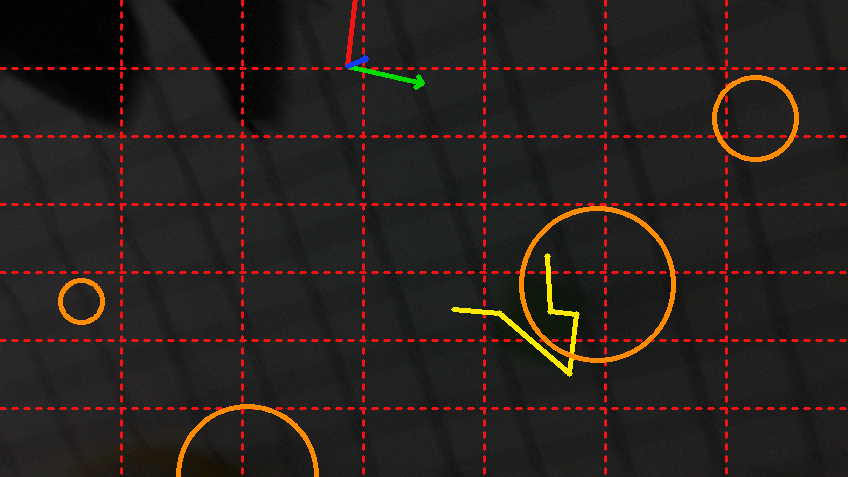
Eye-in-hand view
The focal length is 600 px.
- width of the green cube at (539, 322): 1.5 inches
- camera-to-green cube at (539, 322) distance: 12.0 inches
